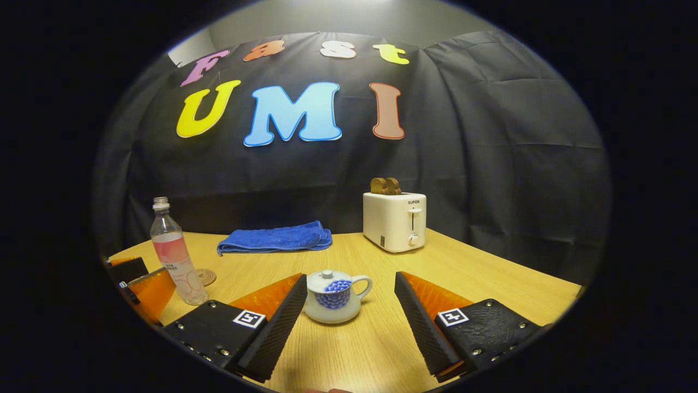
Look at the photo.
the point at (388, 328) range from camera - 164 mm
distance to the point at (286, 106) minus distance to the teapot located at (334, 297) - 362 mm
closer to viewer the point at (478, 290) vs the point at (475, 240) - The point at (478, 290)
camera distance difference the point at (335, 144) vs the point at (395, 321) - 416 mm
depth at the point at (208, 237) - 508 mm
point-to-point distance the teapot located at (334, 297)–the point at (286, 106) - 678 mm
the point at (478, 290) to the point at (475, 240) straight line - 452 mm
